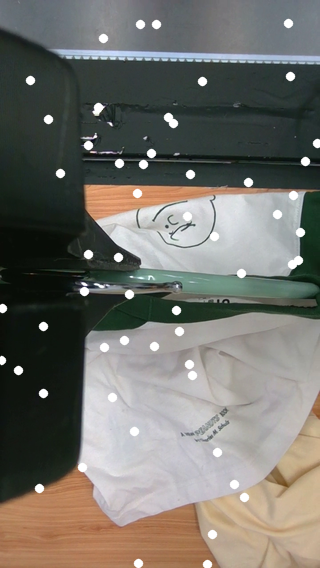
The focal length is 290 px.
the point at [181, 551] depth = 36.8 centimeters
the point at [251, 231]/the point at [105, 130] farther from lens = the point at [105, 130]
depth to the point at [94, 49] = 35.6 centimeters
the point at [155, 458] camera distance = 35.0 centimeters
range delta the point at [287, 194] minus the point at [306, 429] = -4.6 centimeters
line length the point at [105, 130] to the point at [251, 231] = 22.4 centimeters
